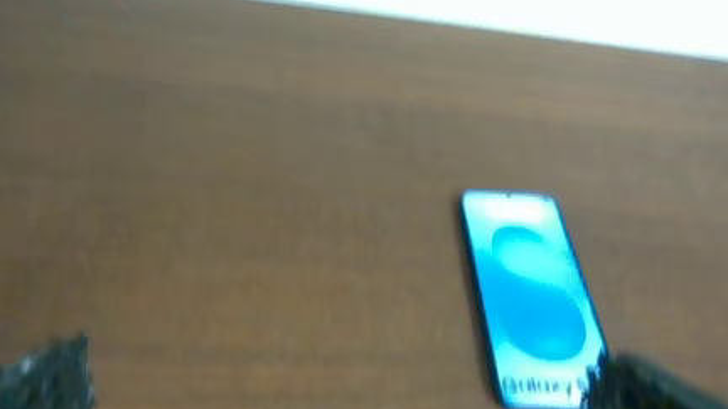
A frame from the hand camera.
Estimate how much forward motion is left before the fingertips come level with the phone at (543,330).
approximately 187 millimeters
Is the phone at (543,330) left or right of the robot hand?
right
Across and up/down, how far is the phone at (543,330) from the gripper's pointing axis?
right 117 millimeters / down 154 millimeters
